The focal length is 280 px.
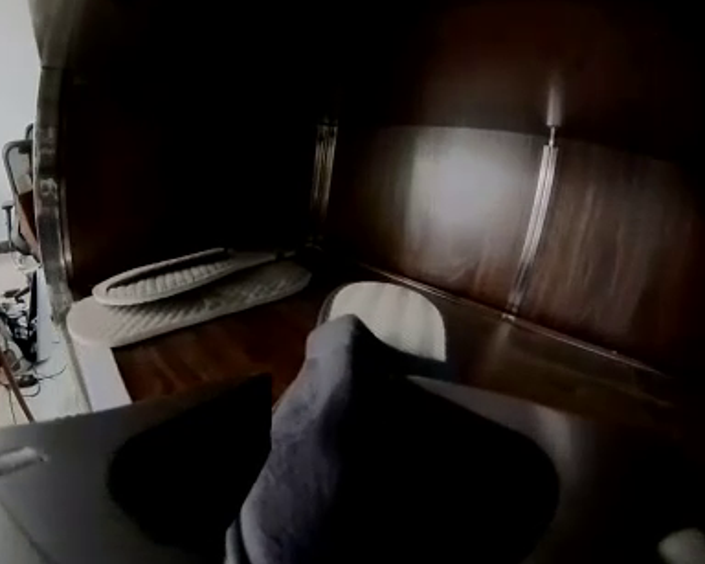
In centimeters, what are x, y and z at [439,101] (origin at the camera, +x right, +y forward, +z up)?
(13.0, 33.7, 25.2)

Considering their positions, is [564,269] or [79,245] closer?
[79,245]

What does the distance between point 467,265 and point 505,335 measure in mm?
113

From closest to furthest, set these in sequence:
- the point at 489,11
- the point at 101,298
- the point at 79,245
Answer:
the point at 101,298 → the point at 79,245 → the point at 489,11

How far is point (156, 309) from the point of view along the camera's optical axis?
0.212m

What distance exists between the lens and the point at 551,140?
10.68 inches

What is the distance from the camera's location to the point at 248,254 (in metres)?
0.322

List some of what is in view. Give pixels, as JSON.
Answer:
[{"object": "grey slipper", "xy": [397, 313]}]

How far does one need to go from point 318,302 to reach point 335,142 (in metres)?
0.318

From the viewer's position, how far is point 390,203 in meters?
0.426

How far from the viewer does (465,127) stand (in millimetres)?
327

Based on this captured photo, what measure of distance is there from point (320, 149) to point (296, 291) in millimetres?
304

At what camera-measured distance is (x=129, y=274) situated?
8.39 inches

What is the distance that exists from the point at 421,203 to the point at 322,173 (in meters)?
0.206

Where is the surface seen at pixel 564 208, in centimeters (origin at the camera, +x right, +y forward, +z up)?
(25.8, 28.5, 8.0)

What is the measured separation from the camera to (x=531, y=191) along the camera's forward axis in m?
0.303

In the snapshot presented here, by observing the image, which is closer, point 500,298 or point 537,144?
point 537,144

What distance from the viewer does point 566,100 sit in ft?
0.806
